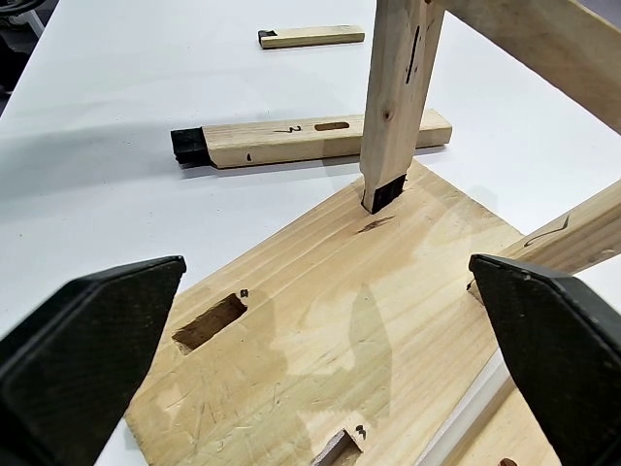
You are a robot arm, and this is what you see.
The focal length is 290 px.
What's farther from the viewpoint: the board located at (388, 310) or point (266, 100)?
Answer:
point (266, 100)
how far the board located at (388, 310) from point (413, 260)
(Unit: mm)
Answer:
about 40 mm
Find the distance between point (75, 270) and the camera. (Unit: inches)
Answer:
about 8.0 in
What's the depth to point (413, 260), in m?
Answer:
about 0.189 m
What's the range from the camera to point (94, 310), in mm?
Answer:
about 61 mm
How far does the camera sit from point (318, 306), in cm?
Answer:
about 16.9 cm
